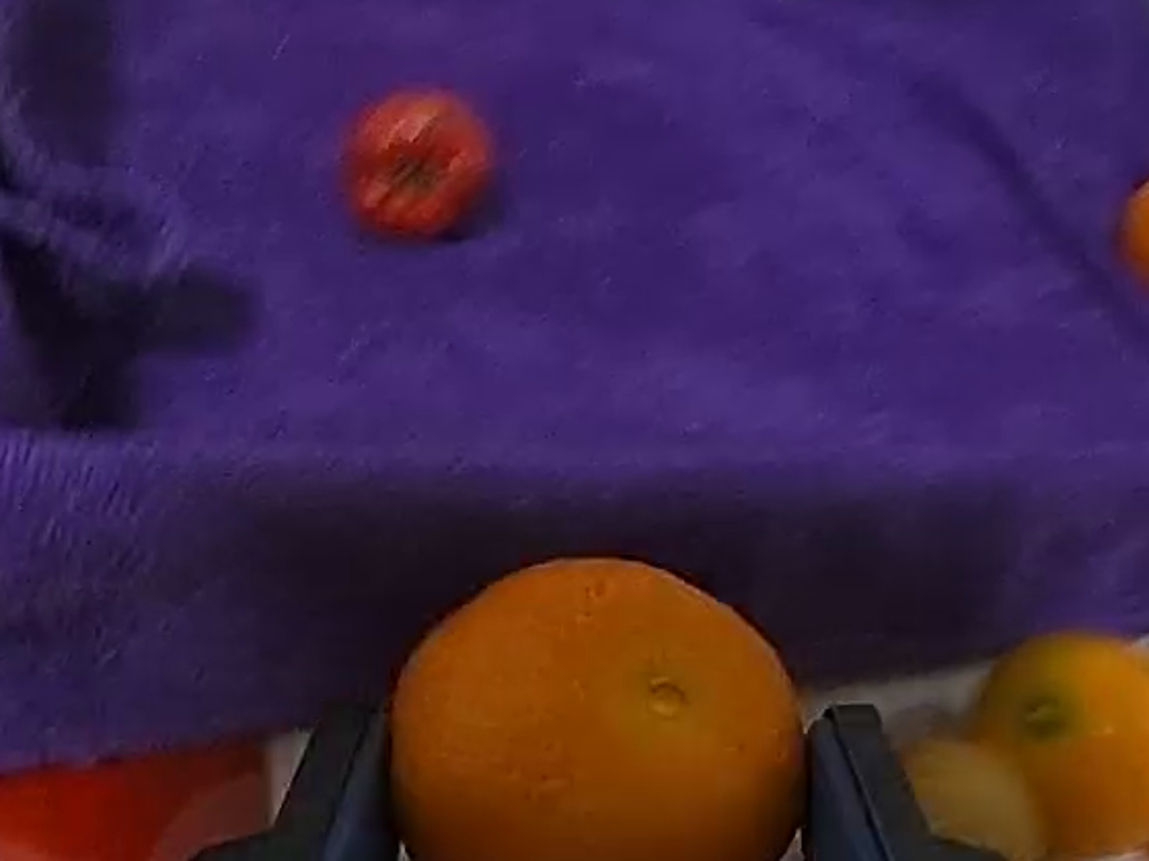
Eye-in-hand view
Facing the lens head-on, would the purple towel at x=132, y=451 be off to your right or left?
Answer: right
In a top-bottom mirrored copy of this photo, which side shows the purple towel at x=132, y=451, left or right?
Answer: left
